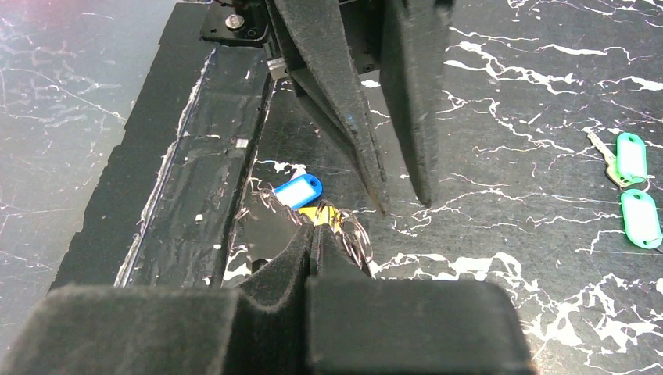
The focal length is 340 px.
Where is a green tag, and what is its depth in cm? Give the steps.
Pixel: (639, 206)
Endpoints: (633, 189), (647, 248)
Span in the image = √((647 - 633)² + (248 - 189)²) = 61 px
True span ≈ 4.7 cm
Depth = focal length · true span / span in the image = 340 · 4.7 / 61 = 26.2 cm
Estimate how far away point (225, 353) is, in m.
0.038
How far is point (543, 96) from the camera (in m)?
0.307
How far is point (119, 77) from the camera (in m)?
0.333
